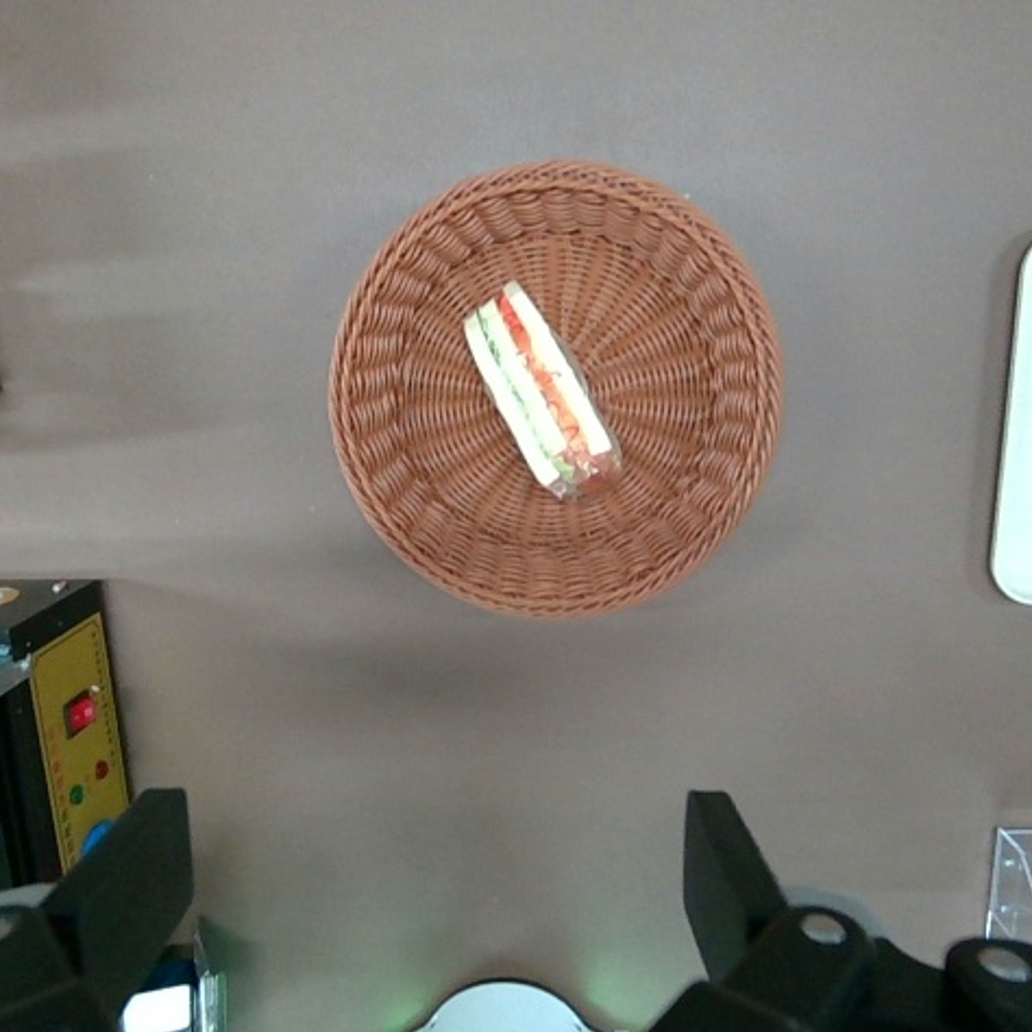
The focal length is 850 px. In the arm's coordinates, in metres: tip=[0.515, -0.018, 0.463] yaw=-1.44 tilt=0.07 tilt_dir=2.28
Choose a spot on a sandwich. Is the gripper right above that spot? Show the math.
Sandwich: pixel (543, 392)
Spot straight below the gripper: (524, 477)
Error right in the picture ≈ 0.015 m
Error up in the picture ≈ 0.063 m
Picture right, in the arm's axes = (cos(yaw), sin(yaw)) = (cos(-1.44), sin(-1.44)) = (0.130, -0.991)
Picture up, in the arm's axes = (-sin(yaw), cos(yaw)) = (0.991, 0.130)
Move = error right × picture right + error up × picture up = 0.015 × (0.130, -0.991) + 0.063 × (0.991, 0.130) = (0.064, -0.007) m
Goal = tip + move = (0.515, -0.018) + (0.064, -0.007) = (0.579, -0.025) m
Distance to move = √(0.064² + (-0.007)²) = 0.064 m
Lined up (within 0.02 m)? 0.064 ≥ 0.02, so no
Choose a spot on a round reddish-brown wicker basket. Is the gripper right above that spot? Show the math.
Round reddish-brown wicker basket: pixel (414, 499)
Spot straight below the gripper: (524, 477)
Error right in the picture ≈ -0.077 m
Error up in the picture ≈ -0.014 m
Picture right, in the arm's axes = (cos(yaw), sin(yaw)) = (cos(-1.44), sin(-1.44)) = (0.130, -0.991)
Picture up, in the arm's axes = (-sin(yaw), cos(yaw)) = (0.991, 0.130)
Move = error right × picture right + error up × picture up = -0.077 × (0.130, -0.991) + (-0.014) × (0.991, 0.130) = (-0.024, 0.074) m
Goal = tip + move = (0.515, -0.018) + (-0.024, 0.074) = (0.491, 0.056) m
Distance to move = √((-0.024)² + 0.074²) = 0.078 m
Lined up (within 0.02 m)? 0.078 ≥ 0.02, so no
